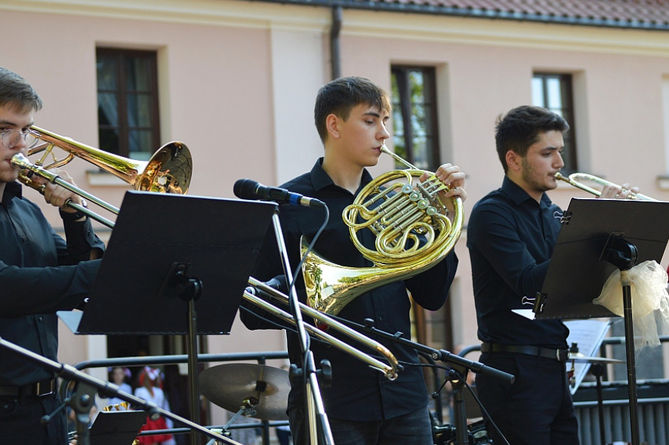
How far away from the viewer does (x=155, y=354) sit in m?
28.6

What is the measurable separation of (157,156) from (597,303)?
272 cm

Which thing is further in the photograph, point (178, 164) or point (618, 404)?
point (618, 404)

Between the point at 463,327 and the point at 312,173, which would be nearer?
the point at 312,173

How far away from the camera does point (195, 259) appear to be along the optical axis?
682 centimetres

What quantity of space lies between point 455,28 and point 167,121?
567 cm

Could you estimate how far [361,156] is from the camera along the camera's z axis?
8969 millimetres

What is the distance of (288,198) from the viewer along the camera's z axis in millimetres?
7467

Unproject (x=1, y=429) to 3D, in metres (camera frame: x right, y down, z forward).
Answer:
(-1.18, 0.73, 6.95)

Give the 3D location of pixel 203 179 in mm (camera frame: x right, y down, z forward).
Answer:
(-1782, -584, 26828)

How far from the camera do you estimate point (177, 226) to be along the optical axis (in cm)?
660

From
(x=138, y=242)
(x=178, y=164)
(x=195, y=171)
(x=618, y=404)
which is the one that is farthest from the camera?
(x=195, y=171)

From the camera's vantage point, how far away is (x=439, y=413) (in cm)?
1207

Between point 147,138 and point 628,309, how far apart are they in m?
18.7

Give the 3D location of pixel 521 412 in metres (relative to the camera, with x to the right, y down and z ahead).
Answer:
(0.90, 0.91, 9.42)

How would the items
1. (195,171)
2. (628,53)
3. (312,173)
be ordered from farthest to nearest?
1. (628,53)
2. (195,171)
3. (312,173)

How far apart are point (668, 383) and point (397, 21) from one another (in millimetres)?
15487

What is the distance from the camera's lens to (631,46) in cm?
3297

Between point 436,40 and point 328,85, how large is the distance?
21272 mm

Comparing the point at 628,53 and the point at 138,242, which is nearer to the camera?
the point at 138,242

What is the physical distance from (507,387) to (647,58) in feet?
80.1

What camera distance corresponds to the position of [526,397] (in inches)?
372

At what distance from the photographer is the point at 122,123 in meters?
27.0
